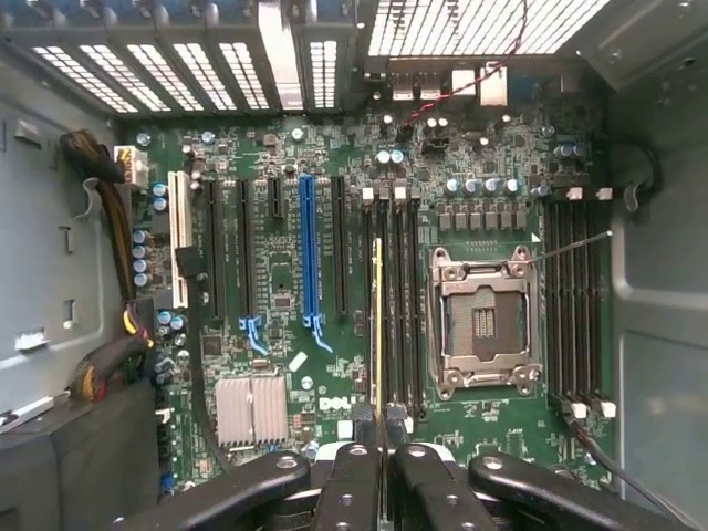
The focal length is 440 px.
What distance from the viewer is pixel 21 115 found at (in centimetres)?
19.6

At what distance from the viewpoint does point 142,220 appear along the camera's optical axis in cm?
28.6

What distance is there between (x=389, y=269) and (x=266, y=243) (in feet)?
0.276

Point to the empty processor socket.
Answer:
(485, 321)

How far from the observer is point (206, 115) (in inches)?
11.19

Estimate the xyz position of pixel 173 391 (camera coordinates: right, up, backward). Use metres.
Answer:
(-0.120, -0.080, -0.289)

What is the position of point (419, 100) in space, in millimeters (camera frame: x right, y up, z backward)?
(44, 113, -287)

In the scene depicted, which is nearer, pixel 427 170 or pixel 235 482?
pixel 235 482

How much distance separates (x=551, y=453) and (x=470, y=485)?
0.808 feet

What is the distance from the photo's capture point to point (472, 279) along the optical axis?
0.292m

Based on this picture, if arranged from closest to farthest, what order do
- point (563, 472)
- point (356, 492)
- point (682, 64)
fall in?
point (356, 492)
point (682, 64)
point (563, 472)

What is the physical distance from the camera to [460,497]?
0.280ft

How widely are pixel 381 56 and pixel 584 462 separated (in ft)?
0.998

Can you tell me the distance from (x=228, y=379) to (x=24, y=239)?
0.143 meters

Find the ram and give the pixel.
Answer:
(376,321)

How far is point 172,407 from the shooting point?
0.949 feet

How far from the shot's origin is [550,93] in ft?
0.948

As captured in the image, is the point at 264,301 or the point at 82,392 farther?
the point at 264,301

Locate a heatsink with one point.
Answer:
[252, 408]

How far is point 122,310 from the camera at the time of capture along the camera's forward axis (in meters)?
0.281
